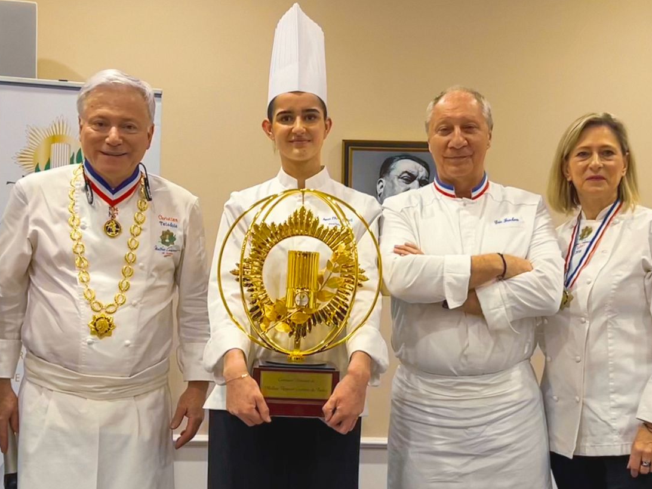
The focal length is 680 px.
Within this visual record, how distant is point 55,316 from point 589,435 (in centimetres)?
148

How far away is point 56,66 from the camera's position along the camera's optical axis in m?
3.15

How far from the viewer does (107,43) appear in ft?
10.4

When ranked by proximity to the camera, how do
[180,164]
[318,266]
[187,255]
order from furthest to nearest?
1. [180,164]
2. [187,255]
3. [318,266]

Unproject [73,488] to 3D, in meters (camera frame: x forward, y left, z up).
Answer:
(1.76, 0.65, -0.63)

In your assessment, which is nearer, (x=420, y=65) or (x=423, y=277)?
(x=423, y=277)

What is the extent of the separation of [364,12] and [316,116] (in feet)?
5.39

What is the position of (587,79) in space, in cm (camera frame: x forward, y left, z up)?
(332, -129, 82)

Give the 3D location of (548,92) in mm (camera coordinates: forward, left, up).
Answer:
(3300, -1091, 747)

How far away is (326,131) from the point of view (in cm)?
187

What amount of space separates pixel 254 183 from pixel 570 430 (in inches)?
74.1

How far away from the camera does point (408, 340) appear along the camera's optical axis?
1.92 metres

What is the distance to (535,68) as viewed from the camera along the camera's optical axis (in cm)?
329

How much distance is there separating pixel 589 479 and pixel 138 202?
149cm

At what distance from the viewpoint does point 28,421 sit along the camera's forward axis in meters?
1.78

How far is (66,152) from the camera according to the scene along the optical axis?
2.87 meters

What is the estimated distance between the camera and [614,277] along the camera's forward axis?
189cm

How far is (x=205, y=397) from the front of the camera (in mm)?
1983

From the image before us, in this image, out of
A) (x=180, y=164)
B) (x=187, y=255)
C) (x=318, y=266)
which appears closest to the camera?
(x=318, y=266)

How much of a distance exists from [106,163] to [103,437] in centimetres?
73

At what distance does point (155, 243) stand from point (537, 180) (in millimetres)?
2080

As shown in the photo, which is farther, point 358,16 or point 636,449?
point 358,16

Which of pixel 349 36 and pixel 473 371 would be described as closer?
pixel 473 371
